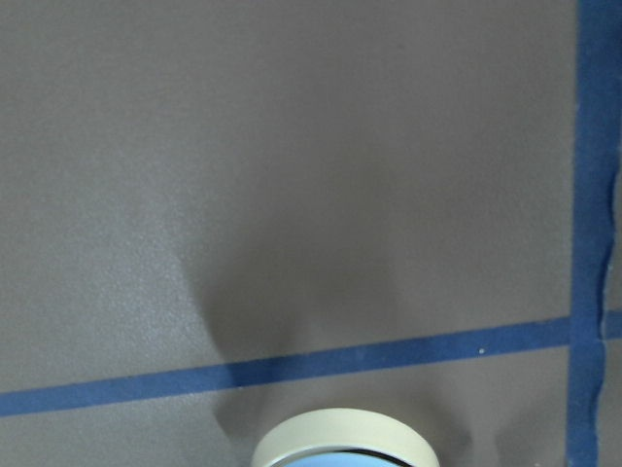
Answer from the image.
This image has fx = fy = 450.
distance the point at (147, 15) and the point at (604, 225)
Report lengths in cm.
A straight line from the point at (147, 15) to the point at (604, 225) would be 10.9 centimeters long.
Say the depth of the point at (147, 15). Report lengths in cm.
The camera depth at the point at (147, 15) is 9.6 centimeters.
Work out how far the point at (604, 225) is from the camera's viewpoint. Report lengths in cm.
The camera depth at the point at (604, 225) is 10.0 centimeters.
